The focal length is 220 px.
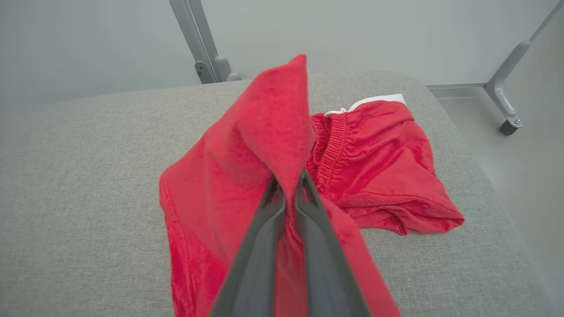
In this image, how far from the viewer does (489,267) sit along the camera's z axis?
203mm

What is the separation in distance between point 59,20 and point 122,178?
1.929ft

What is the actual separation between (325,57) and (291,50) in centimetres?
11.0

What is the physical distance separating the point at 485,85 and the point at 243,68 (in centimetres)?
91.3

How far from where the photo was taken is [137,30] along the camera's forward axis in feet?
1.868

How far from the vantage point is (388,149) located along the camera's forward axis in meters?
0.249

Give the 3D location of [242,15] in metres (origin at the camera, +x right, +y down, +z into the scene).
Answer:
(-0.102, -0.375, 0.569)

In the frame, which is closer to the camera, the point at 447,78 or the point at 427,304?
the point at 427,304

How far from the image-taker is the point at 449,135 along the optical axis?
299 mm

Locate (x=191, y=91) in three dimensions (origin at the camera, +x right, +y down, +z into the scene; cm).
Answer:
(-16.1, -11.6, 38.6)

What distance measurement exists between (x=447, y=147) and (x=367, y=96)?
5.30 inches

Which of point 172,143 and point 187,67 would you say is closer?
point 172,143

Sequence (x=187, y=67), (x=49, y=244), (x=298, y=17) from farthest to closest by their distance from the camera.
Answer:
(x=187, y=67), (x=298, y=17), (x=49, y=244)

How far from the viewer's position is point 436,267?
8.16 inches

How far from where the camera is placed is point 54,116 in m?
0.368

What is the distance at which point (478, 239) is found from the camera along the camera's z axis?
0.716 feet

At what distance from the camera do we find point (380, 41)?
2.100 feet

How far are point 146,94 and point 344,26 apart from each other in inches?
21.08

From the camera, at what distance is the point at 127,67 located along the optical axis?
651mm

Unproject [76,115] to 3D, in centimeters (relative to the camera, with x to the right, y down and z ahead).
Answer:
(-35.8, -7.3, 36.5)

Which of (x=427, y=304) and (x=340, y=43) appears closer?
(x=427, y=304)

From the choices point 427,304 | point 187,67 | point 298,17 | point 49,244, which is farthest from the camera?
point 187,67

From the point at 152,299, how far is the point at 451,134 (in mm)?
412
